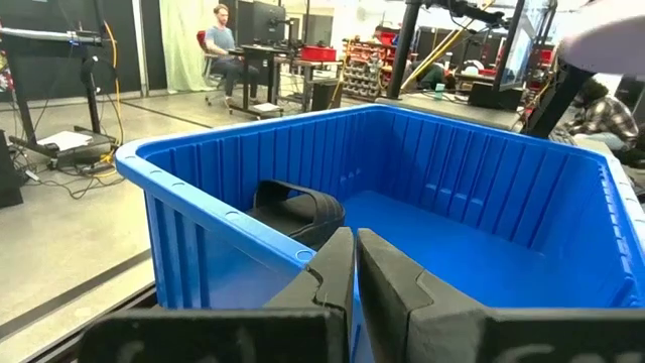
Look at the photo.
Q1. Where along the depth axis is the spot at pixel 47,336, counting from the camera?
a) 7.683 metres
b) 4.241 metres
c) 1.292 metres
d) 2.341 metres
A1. c)

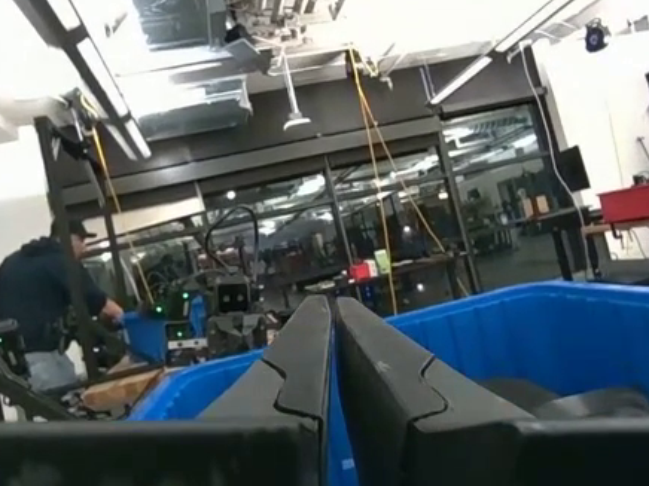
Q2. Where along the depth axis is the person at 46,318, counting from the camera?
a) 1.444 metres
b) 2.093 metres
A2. b)

